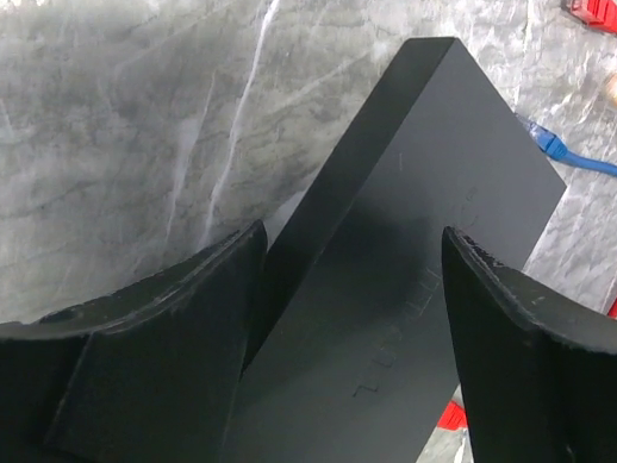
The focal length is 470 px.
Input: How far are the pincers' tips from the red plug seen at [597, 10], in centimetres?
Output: My estimate: 17.2 centimetres.
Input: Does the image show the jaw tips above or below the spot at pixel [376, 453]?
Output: In the image, the jaw tips are above the spot at pixel [376, 453].
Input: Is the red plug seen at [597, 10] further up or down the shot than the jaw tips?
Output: In the shot, the red plug seen at [597, 10] appears further up.
